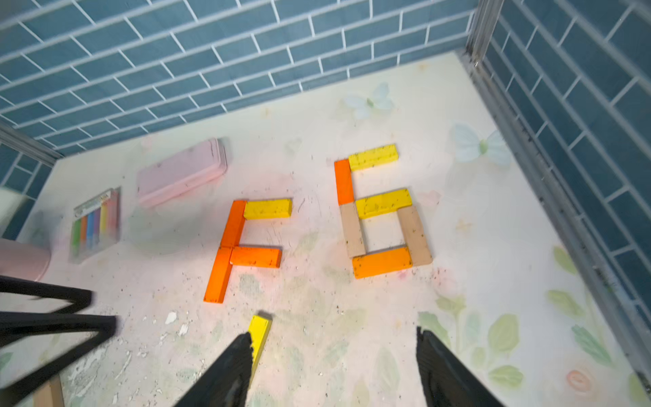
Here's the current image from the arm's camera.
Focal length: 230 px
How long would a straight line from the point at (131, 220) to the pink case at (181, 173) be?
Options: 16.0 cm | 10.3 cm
16.0 cm
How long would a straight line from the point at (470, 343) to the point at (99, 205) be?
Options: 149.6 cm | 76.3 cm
76.3 cm
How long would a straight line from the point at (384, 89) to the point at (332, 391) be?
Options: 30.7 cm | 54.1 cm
54.1 cm
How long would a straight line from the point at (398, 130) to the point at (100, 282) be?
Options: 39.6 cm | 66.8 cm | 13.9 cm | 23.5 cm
66.8 cm
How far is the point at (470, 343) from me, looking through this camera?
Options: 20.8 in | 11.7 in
11.7 in
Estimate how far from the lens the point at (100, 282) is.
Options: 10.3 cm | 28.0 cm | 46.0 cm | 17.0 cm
46.0 cm
